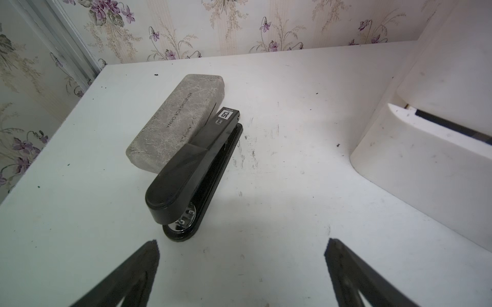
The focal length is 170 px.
- What is the fingertip distance to the stapler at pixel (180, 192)?
1) 6.6 centimetres
2) 4.0 centimetres
- 1)
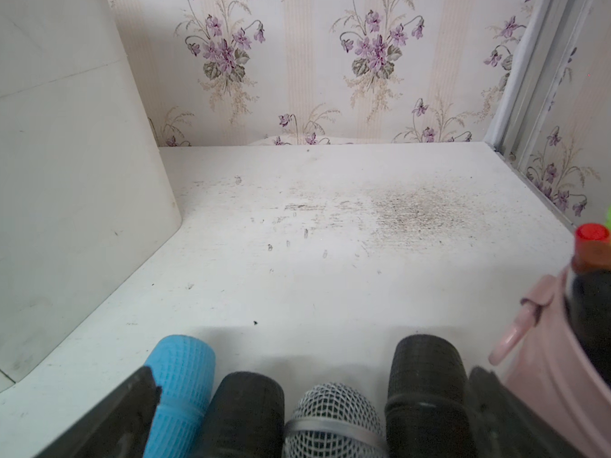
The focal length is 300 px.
- What is the fingertip distance to the microphone at pixel (335, 449)?
1) 3.7 centimetres
2) 6.0 centimetres
- 2)
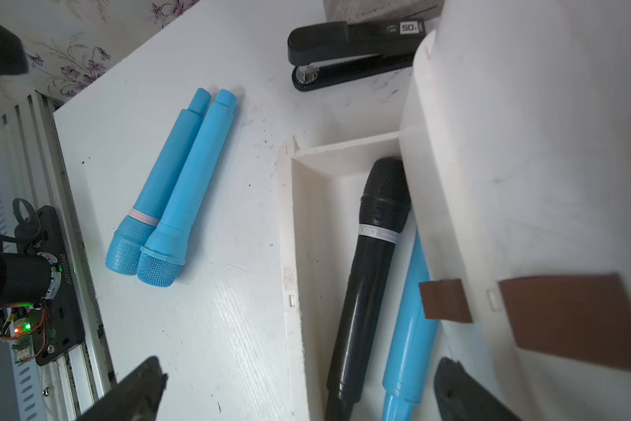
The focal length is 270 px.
- What is the fingertip distance to the black microphone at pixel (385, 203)?
1) 8.2 centimetres
2) 37.4 centimetres
3) 17.5 centimetres
- 3)
